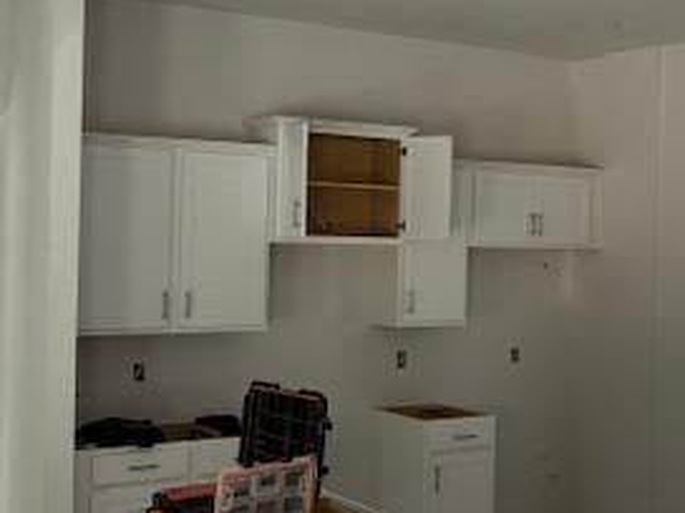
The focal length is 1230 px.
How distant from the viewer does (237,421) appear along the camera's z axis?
5996 millimetres

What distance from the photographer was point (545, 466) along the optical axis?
284 inches

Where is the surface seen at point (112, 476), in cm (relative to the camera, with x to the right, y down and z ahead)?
(-99, 96, 555)

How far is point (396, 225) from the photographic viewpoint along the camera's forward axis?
636 cm

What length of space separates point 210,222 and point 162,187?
28 cm

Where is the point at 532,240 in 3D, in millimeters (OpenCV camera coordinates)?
(1068, -92, 6856)

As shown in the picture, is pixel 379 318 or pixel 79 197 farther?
pixel 379 318

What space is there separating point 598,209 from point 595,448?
1400 mm

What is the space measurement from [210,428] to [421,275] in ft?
4.61

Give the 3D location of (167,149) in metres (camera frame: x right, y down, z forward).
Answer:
(-0.79, -0.49, 5.76)

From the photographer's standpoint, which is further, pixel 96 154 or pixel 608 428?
pixel 608 428

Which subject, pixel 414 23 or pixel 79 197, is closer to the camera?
pixel 79 197

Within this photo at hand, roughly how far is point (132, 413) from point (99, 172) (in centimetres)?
120

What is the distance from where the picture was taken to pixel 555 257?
7336 millimetres

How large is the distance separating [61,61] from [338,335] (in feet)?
7.12

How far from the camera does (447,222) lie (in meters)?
6.43

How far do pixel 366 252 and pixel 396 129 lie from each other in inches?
29.6

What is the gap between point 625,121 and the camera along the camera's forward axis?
6.90 m

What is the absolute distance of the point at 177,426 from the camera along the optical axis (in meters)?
6.03

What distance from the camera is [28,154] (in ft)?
18.0

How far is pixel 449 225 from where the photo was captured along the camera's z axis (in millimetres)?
6523
